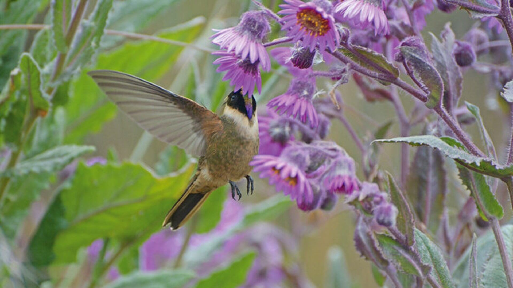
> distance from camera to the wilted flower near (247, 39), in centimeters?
That's 41.3 centimeters.
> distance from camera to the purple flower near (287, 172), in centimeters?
That's 45.3 centimeters.
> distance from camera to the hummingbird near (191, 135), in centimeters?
That's 49.1 centimeters.
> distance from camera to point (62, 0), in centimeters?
That's 46.1 centimeters.
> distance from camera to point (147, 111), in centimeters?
That's 46.1 centimeters.
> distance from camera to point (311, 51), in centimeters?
That's 39.5 centimeters.
